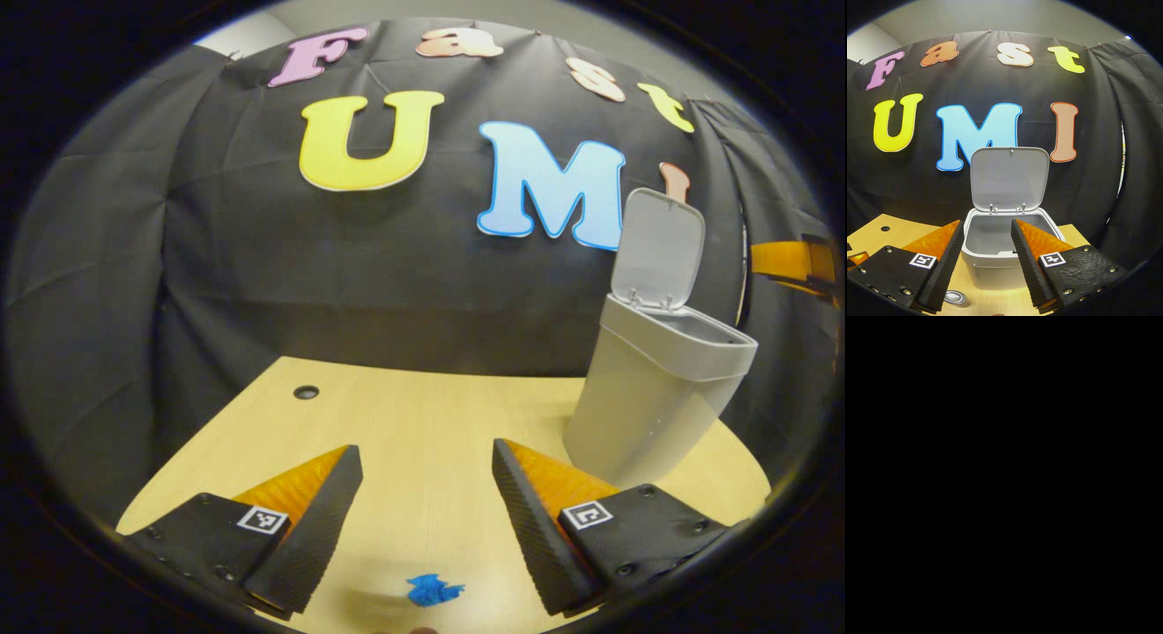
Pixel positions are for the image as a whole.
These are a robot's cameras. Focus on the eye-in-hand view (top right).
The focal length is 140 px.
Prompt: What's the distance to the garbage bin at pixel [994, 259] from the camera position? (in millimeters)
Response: 179 mm

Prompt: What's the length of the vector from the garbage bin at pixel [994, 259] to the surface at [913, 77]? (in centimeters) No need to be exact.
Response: 82 cm

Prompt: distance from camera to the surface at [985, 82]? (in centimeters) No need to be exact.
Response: 50 cm

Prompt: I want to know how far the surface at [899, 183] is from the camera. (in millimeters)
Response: 508 mm

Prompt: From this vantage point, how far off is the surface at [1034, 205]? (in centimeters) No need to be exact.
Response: 35 cm

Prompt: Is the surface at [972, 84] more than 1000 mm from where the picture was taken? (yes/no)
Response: no

